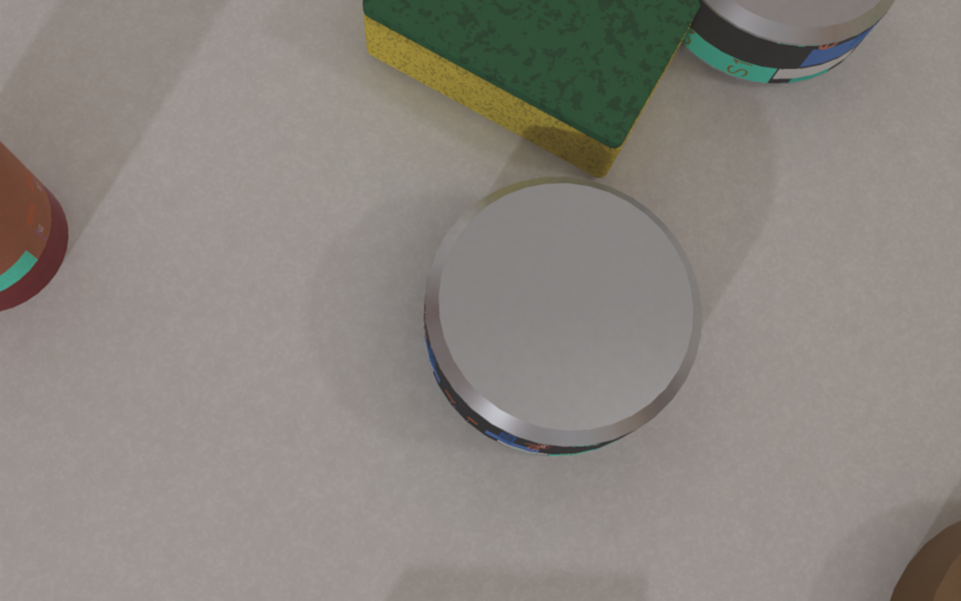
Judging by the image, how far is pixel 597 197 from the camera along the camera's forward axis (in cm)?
27.7

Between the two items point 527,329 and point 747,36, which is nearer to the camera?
point 527,329

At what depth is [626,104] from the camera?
291 mm

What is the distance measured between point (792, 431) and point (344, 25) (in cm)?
21.3

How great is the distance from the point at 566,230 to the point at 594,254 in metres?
0.01

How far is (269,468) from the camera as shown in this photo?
0.923 ft

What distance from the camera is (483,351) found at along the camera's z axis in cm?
26.1

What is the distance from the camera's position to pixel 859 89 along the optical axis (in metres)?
0.34

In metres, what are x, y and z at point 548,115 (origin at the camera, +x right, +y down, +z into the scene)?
(0.023, -0.062, 0.296)

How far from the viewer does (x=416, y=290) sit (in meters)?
0.30

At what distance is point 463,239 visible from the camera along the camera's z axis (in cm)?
27.0

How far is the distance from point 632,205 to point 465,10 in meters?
0.09

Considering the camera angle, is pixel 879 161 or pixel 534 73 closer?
pixel 534 73

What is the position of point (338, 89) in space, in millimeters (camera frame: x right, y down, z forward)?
(-51, -76, 319)

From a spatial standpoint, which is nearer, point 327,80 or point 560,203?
point 560,203

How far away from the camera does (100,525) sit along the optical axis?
273 mm

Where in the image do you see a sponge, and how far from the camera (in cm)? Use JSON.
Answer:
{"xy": [538, 63], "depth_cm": 29.3}

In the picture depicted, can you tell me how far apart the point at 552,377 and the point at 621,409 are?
0.071ft
